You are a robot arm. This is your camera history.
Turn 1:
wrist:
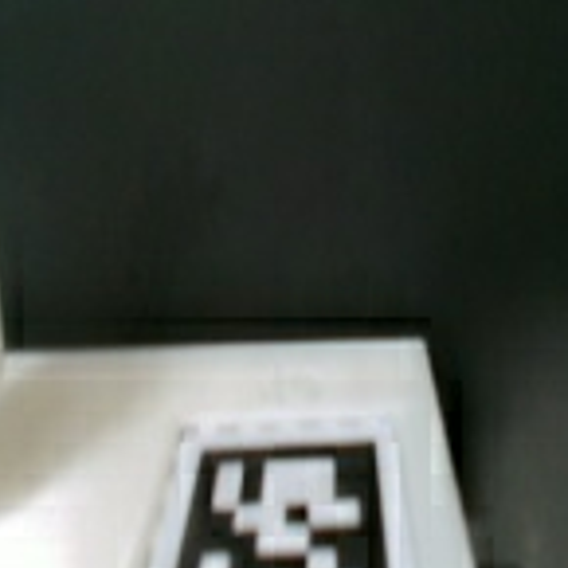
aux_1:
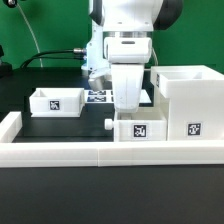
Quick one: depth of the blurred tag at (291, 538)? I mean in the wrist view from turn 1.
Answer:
6.3 centimeters
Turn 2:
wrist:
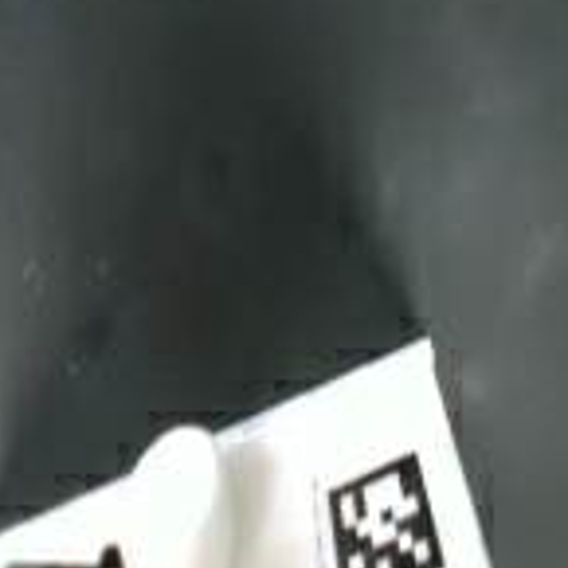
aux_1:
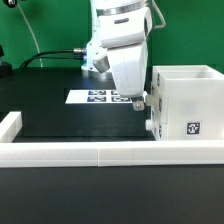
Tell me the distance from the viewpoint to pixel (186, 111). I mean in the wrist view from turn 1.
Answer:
8.6 centimeters
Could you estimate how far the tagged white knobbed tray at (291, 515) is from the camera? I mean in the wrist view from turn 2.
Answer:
13.2 centimeters
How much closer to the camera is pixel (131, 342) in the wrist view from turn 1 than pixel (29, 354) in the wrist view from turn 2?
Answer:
4.7 centimeters
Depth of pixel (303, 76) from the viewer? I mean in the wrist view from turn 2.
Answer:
12.8 centimeters
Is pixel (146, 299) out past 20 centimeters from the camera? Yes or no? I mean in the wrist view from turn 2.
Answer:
no
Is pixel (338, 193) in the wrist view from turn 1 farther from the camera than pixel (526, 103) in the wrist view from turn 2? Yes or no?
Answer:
no
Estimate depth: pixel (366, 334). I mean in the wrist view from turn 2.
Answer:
14.7 centimeters
